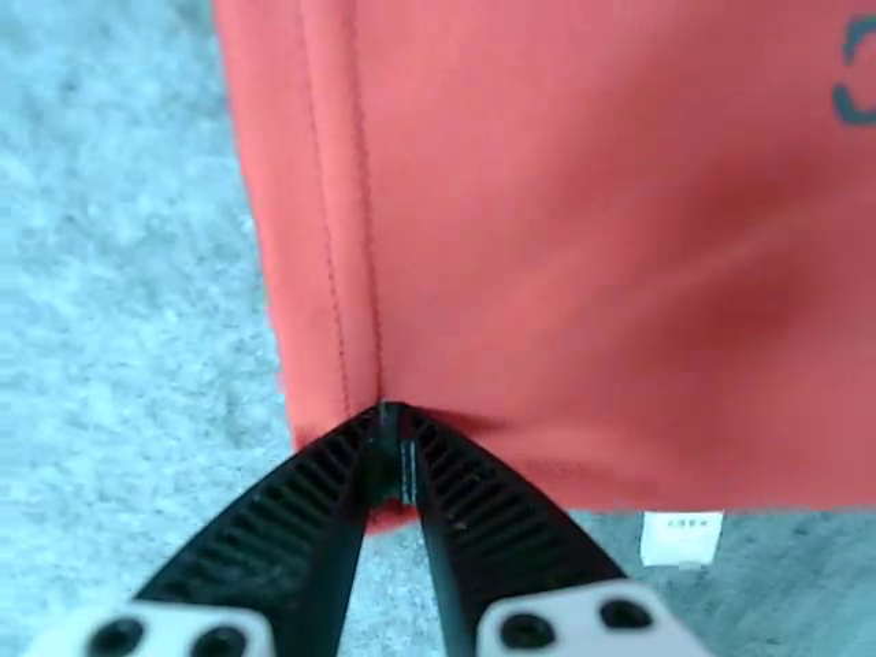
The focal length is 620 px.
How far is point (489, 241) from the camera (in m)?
0.106
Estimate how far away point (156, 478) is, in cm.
13.4
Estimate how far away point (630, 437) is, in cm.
12.7
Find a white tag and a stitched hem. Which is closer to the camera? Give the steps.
White tag: at (679, 537), depth ≈ 14.6 cm
Stitched hem: at (342, 274), depth ≈ 10.8 cm
Compare the depths: 10.8 < 14.6
Answer: stitched hem
